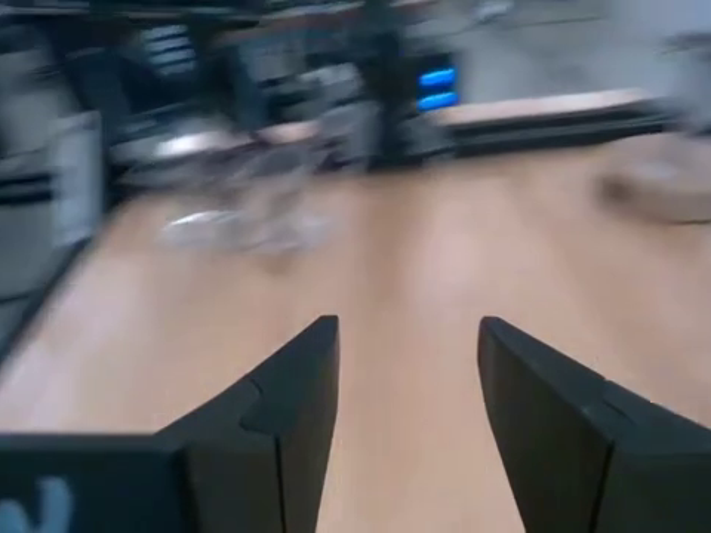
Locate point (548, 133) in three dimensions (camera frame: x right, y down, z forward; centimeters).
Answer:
(24.6, -16.8, 60.7)

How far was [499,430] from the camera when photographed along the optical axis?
9.3 cm

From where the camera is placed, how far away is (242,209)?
0.51 meters

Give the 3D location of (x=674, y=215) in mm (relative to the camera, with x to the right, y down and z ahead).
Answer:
(305, -49, 452)

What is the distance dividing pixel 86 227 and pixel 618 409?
586 millimetres

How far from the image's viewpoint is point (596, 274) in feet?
1.33

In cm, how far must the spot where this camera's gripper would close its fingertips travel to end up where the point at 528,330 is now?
28.4

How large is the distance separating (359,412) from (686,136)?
0.46 meters

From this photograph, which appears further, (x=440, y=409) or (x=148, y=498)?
(x=440, y=409)

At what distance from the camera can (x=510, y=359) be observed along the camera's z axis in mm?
87

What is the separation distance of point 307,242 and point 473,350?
209 millimetres

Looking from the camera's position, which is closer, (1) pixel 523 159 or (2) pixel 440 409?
(2) pixel 440 409

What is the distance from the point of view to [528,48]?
3.53 meters

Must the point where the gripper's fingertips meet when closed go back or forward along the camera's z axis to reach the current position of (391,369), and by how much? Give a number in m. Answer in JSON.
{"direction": "forward", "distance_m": 0.240}

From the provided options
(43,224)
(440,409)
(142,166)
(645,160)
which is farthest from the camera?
(142,166)

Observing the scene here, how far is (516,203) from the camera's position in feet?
1.68

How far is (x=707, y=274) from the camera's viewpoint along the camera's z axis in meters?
0.39

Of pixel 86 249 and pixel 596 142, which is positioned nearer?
pixel 86 249

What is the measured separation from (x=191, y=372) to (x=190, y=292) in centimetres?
10.1

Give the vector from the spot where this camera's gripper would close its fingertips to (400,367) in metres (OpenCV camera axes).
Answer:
(0.021, 0.055, 0.240)

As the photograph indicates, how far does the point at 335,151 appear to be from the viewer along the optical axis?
0.61m

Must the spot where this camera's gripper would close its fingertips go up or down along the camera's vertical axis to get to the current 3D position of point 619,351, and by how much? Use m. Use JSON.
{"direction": "down", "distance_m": 0.042}

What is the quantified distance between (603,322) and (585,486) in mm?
338

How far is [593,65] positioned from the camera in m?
3.09

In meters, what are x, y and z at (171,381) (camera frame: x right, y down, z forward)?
(-0.138, 0.086, 0.362)

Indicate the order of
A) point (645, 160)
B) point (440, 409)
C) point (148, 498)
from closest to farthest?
point (148, 498), point (440, 409), point (645, 160)
